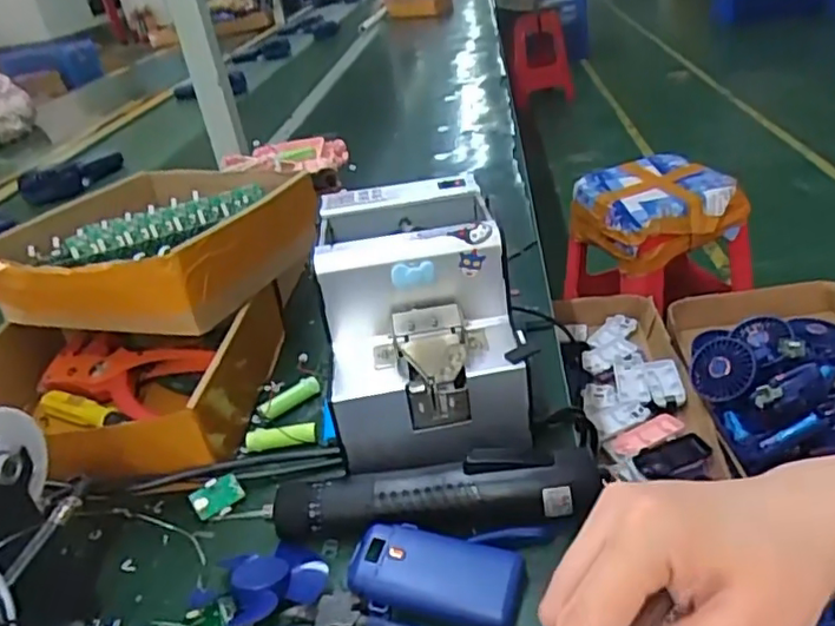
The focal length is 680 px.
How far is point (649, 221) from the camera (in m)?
1.470
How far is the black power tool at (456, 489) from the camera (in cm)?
41.9
